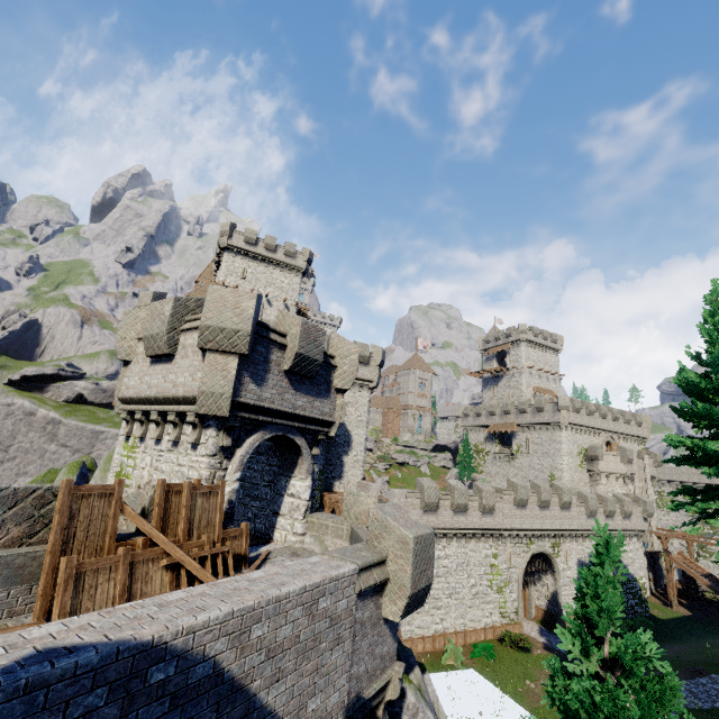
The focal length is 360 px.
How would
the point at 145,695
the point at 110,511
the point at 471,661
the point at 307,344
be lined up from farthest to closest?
the point at 471,661 > the point at 307,344 > the point at 110,511 > the point at 145,695

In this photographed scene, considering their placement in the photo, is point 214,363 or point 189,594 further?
point 214,363

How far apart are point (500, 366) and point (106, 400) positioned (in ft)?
232

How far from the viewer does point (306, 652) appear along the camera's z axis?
237 inches

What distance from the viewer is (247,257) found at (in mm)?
44781

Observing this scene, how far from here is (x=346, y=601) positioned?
7.00 meters

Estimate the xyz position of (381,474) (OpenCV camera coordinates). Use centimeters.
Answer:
(364, 1912, 5969)

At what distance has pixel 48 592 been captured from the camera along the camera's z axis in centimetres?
610

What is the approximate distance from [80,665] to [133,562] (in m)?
4.04

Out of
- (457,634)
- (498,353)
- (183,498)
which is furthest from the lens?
(498,353)

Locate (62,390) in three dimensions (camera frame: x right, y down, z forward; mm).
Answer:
(-48586, 5052, 58781)

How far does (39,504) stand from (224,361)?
189 inches

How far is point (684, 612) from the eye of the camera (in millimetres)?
39750

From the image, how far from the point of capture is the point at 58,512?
6.44 metres

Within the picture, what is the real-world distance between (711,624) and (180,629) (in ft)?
184

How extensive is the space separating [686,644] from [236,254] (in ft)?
193

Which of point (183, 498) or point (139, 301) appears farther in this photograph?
point (139, 301)

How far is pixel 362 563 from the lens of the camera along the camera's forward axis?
298 inches

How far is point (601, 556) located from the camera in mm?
8180

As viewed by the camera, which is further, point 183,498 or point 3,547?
point 183,498

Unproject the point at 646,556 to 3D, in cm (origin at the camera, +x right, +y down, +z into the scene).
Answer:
(3690, 2535, 4622)

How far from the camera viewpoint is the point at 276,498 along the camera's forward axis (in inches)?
517

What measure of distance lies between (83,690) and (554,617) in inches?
1614
